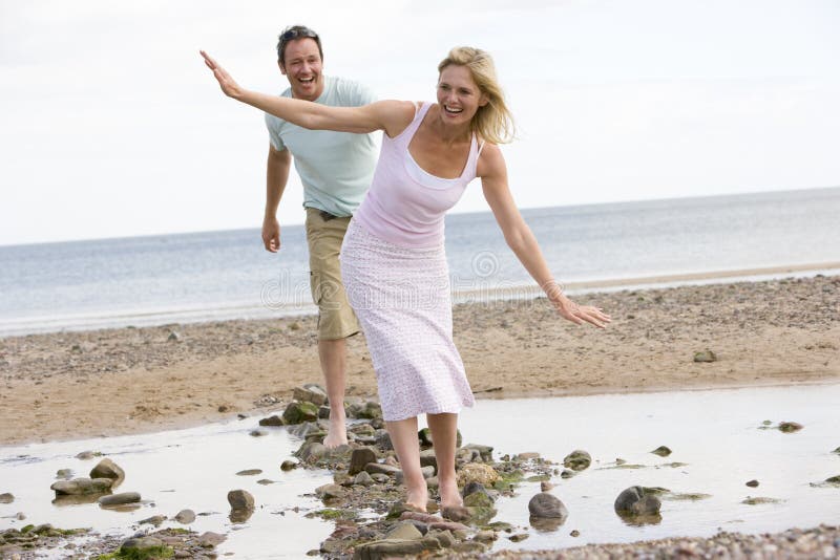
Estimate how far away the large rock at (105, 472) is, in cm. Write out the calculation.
Edges: (91, 469), (124, 476)
Actual size ≈ 20.1 cm
Apparent size = √((124 − 91)² + (476 − 469)²) = 34 px
Focal length ≈ 1030 px
Distance = focal length × actual size ÷ apparent size = 1030 × 20.1 ÷ 34 = 608.9 cm
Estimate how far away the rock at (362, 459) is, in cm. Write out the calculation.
Edges: (358, 447), (358, 473)
Actual size ≈ 15.0 cm
Apparent size = 473 − 447 = 26 px
Distance = focal length × actual size ÷ apparent size = 1030 × 15.0 ÷ 26 = 594.2 cm
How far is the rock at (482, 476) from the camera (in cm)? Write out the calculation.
Edges: (457, 474), (500, 475)
Actual size ≈ 22.4 cm
Apparent size = √((500 − 457)² + (475 − 474)²) = 43 px
Distance = focal length × actual size ÷ apparent size = 1030 × 22.4 ÷ 43 = 536.6 cm
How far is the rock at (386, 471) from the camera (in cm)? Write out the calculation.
Edges: (366, 467), (402, 473)
Actual size ≈ 20.4 cm
Apparent size = √((402 − 366)² + (473 − 467)²) = 36 px
Distance = focal length × actual size ÷ apparent size = 1030 × 20.4 ÷ 36 = 583.7 cm
